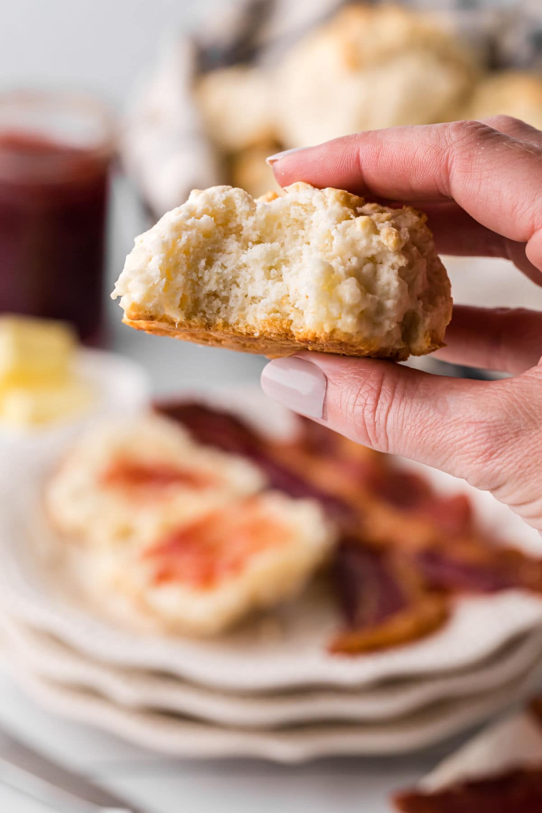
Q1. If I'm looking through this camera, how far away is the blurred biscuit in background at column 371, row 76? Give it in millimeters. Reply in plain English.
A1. In camera coordinates, the blurred biscuit in background at column 371, row 76 has a depth of 435 mm.

